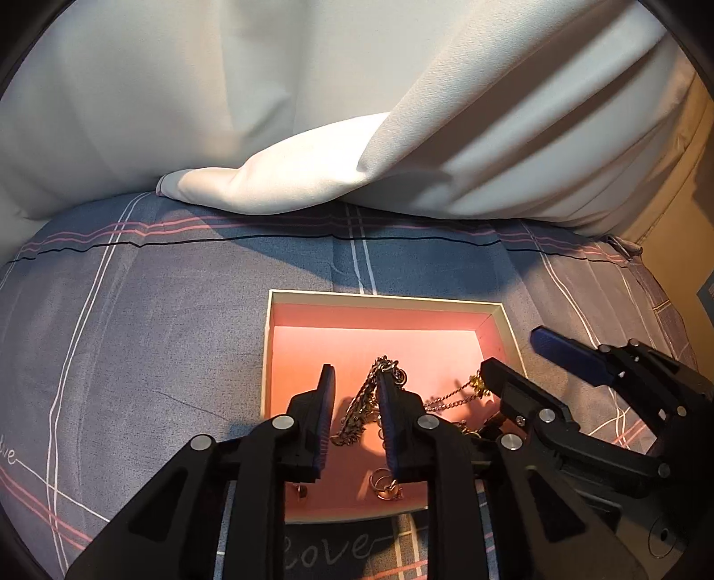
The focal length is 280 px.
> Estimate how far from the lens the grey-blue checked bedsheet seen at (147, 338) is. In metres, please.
Looks like 0.185 metres.
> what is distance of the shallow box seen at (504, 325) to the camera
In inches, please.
8.5 inches or so.
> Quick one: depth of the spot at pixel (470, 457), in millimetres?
It's 64 millimetres away.
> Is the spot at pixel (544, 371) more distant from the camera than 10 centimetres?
yes
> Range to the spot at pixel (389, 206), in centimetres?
The spot at pixel (389, 206) sits about 29.5 centimetres away.
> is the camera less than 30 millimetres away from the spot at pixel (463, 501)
no
